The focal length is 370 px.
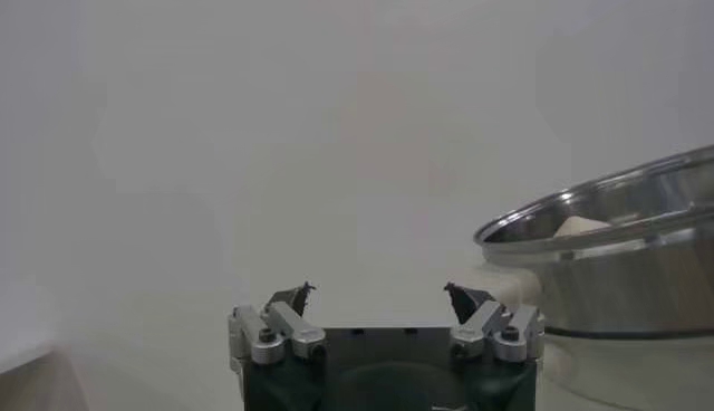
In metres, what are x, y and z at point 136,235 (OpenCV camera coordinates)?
(-0.363, 0.046, 0.595)

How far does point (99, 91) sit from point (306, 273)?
44.1 centimetres

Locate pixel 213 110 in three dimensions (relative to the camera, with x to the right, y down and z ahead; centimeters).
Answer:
(-23.3, -15.5, 58.6)

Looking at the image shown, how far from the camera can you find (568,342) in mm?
273

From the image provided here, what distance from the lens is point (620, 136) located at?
621mm

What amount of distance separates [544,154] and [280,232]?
0.460 meters

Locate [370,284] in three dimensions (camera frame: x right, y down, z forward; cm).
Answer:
(2.0, 12.7, 60.7)

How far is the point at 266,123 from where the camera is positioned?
0.588 metres

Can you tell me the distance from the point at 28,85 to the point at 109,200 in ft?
0.725

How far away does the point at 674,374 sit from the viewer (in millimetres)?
235

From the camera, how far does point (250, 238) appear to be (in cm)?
59.8

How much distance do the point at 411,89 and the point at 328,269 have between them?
1.055 ft

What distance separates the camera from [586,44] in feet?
2.016

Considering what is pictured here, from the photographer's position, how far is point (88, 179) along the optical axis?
58.9cm

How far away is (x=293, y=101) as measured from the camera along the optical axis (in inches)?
23.13

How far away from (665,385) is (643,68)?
0.590m

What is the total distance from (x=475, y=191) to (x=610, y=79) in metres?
0.302

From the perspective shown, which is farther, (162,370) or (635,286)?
(162,370)

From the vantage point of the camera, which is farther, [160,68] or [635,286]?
[160,68]

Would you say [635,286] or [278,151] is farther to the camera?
[278,151]

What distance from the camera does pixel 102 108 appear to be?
0.583 meters
